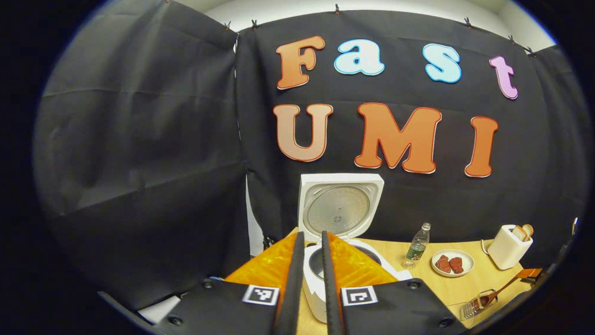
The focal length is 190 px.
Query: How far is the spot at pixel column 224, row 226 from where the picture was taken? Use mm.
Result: 944 mm
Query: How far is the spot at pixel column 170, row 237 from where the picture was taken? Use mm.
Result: 615 mm
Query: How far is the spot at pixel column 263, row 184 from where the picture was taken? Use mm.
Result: 1121 mm
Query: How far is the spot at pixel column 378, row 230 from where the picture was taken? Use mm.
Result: 802 mm
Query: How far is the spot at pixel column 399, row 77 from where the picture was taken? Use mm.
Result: 623 mm
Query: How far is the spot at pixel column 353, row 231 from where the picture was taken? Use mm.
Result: 549 mm
